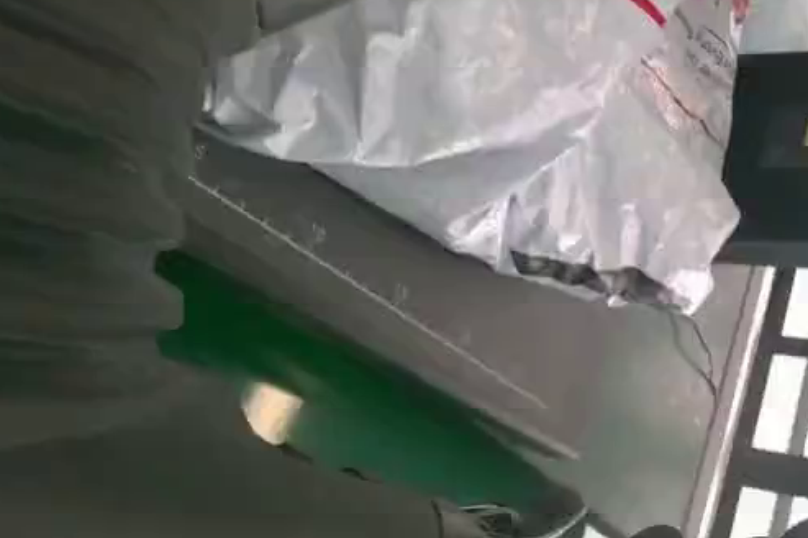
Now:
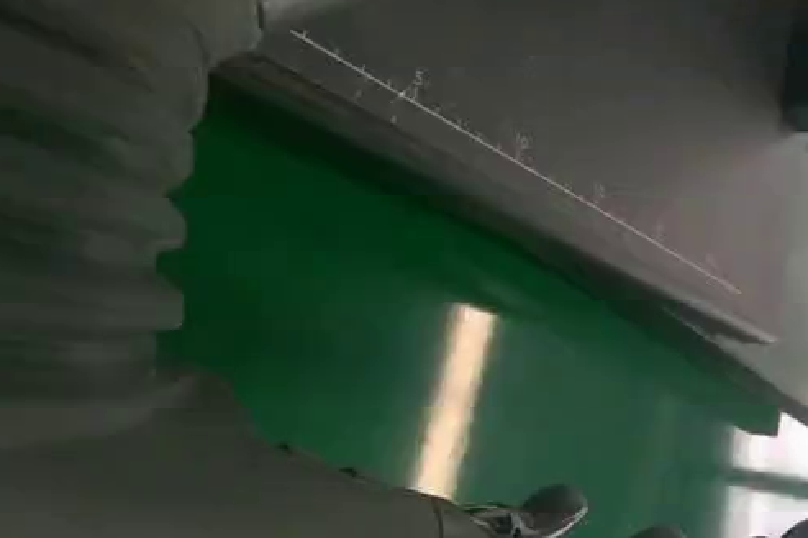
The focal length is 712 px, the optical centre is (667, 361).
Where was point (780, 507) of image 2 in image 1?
out of view
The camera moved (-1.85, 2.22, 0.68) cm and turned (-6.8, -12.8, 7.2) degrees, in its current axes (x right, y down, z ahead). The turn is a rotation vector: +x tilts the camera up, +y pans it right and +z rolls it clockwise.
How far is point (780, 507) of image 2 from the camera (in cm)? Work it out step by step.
In image 1: out of view, so can't triangulate
Estimated depth ≈ 67.6 cm
